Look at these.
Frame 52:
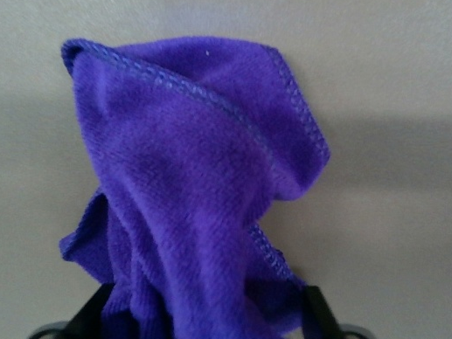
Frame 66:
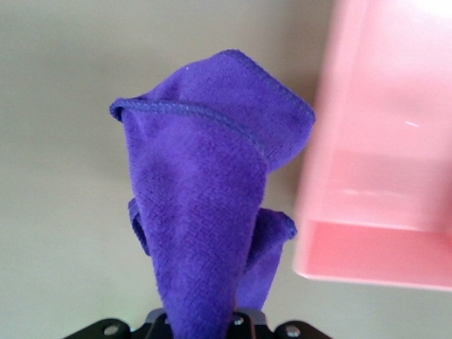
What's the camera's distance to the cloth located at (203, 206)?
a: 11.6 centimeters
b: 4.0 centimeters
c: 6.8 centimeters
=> a
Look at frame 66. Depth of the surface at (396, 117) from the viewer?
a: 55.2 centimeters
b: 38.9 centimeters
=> b
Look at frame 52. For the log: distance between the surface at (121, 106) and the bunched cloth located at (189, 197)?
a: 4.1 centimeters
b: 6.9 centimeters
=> a
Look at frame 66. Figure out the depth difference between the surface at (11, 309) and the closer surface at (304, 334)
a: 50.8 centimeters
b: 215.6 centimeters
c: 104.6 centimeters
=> a
